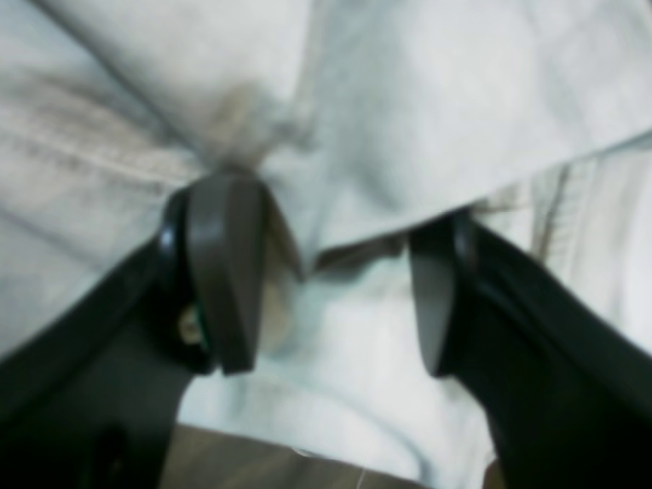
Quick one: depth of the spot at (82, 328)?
Roughly 7 cm from the viewpoint.

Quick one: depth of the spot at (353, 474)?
Roughly 115 cm from the viewpoint.

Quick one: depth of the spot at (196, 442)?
Roughly 103 cm from the viewpoint.

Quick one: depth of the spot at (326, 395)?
Roughly 12 cm from the viewpoint.

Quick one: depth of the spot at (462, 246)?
Roughly 8 cm from the viewpoint.

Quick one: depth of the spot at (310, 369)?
Roughly 12 cm from the viewpoint.

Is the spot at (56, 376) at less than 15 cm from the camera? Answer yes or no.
yes

